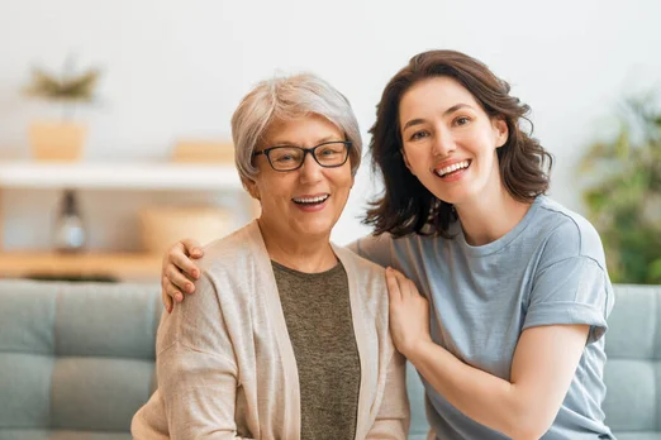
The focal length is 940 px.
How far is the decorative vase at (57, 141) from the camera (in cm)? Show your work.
Edge pixels: (28, 137), (85, 137)
Physical size ≈ 25.6 cm
Size in pixels = 85 - 28 = 57 px
Depth = focal length × physical size / size in pixels = 940 × 25.6 / 57 = 422.2 cm
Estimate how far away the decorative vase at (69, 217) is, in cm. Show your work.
Edge pixels: (69, 189), (69, 252)
Physical size ≈ 29.4 cm
Size in pixels = 252 - 189 = 63 px
Depth = focal length × physical size / size in pixels = 940 × 29.4 / 63 = 438.7 cm
